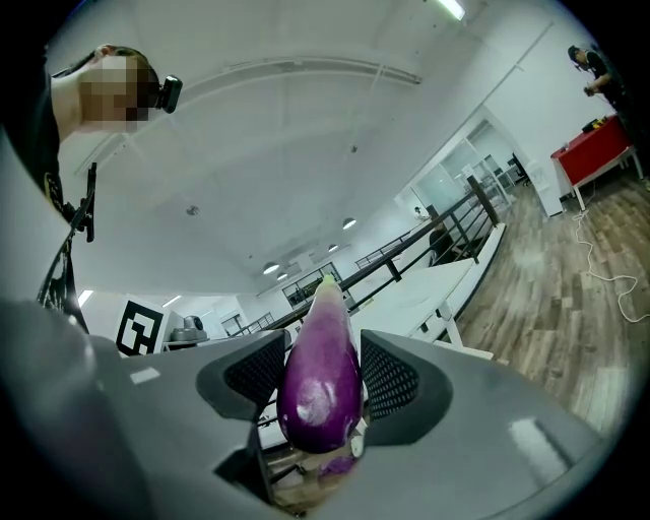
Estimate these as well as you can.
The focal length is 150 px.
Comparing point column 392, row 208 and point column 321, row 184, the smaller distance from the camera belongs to point column 321, row 184.
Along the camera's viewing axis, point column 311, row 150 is 2.77 metres out.
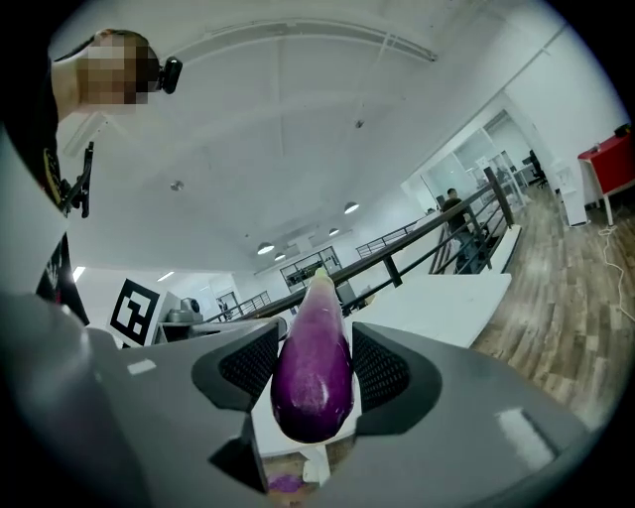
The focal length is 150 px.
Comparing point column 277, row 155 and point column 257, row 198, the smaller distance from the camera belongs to point column 277, row 155.
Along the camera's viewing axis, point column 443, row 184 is 3.89 metres out.
